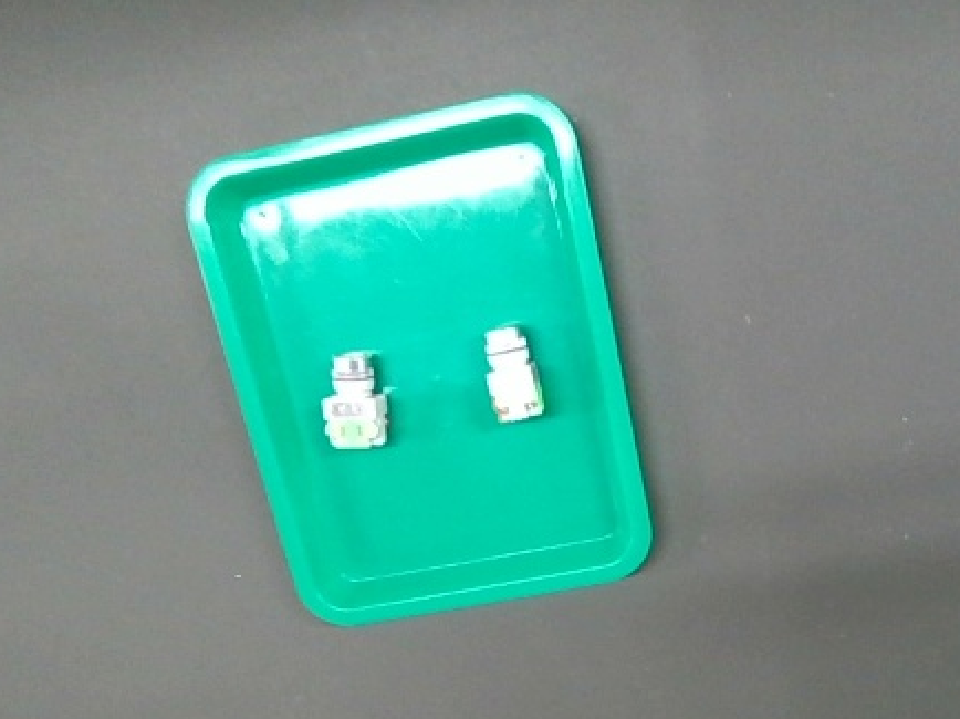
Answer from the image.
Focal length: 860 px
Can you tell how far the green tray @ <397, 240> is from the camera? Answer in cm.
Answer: 58.7 centimetres
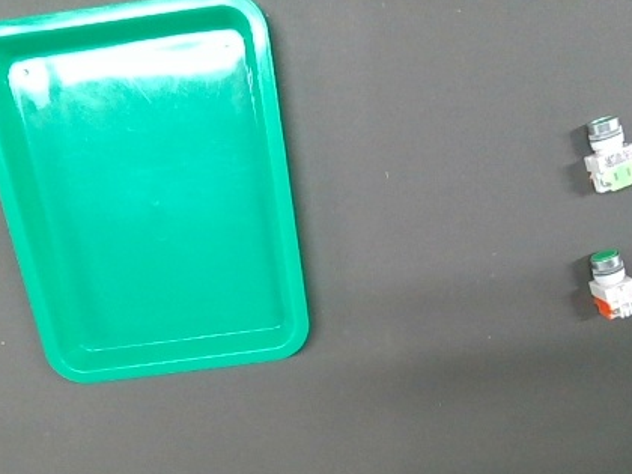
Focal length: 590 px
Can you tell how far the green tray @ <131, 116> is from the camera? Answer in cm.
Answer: 53.3 centimetres
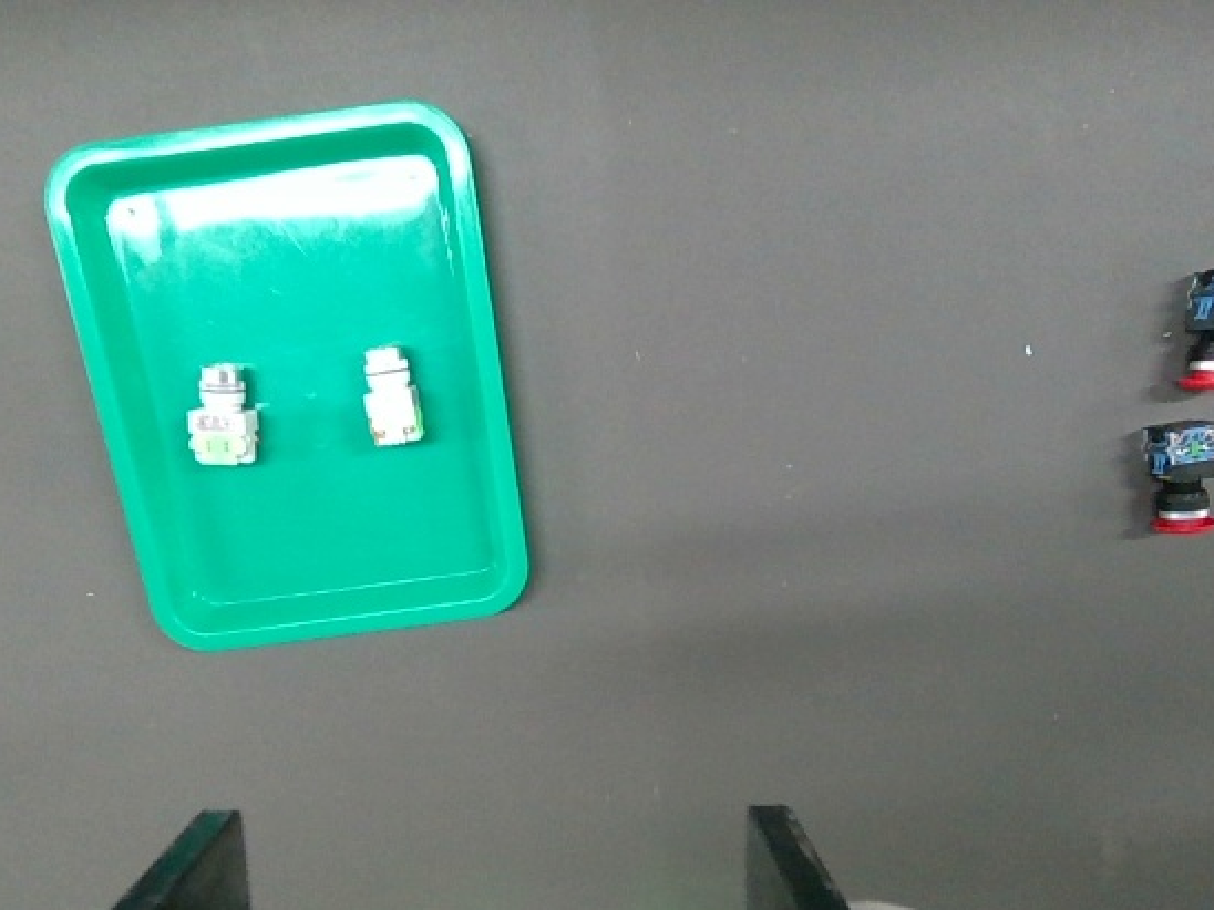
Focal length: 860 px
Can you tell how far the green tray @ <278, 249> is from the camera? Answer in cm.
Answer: 55.7 centimetres
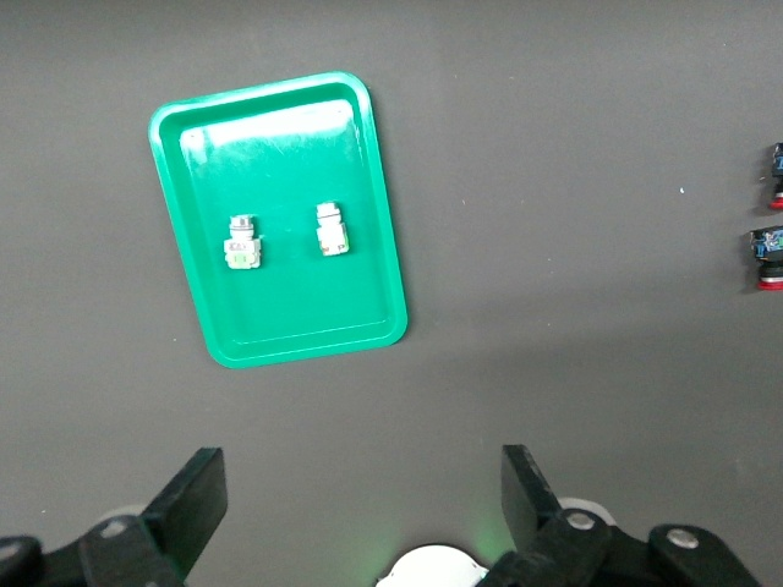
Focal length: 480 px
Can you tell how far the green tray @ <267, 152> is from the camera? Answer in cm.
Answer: 57.8 centimetres
